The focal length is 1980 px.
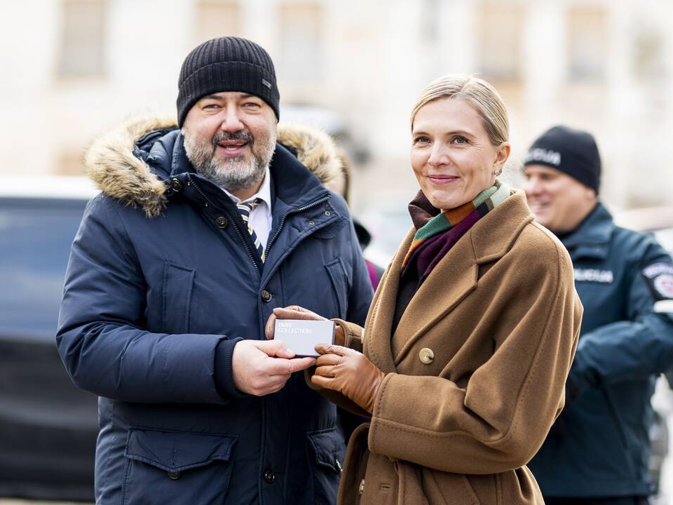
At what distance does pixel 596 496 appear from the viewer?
741 cm

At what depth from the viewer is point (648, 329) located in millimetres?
7554

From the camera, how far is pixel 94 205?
238 inches

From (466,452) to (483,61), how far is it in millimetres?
40819

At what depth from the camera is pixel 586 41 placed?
149 feet

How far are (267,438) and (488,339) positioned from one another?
3.37 feet

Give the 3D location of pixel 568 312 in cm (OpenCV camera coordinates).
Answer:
(59, 15, 507)

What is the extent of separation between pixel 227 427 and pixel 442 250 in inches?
36.1

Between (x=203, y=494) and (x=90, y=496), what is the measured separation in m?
4.76

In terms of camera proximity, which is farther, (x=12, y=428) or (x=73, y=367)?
(x=12, y=428)

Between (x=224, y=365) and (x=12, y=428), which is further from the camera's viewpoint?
(x=12, y=428)

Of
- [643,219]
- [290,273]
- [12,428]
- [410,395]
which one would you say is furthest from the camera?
[643,219]

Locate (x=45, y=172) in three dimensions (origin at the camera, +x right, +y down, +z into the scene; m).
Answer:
(-6.49, -1.77, 44.13)

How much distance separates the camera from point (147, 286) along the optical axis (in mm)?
5909

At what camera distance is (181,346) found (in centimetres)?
555

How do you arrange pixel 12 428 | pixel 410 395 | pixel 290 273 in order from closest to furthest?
pixel 410 395 < pixel 290 273 < pixel 12 428

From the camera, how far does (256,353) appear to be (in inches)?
214

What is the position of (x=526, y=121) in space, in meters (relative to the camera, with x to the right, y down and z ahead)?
(4.28, -2.95, 44.69)

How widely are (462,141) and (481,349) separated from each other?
58cm

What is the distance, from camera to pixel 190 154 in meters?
6.27

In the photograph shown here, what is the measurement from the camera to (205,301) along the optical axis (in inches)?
230

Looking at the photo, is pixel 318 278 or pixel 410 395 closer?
pixel 410 395

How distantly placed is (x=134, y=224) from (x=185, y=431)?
25.6 inches
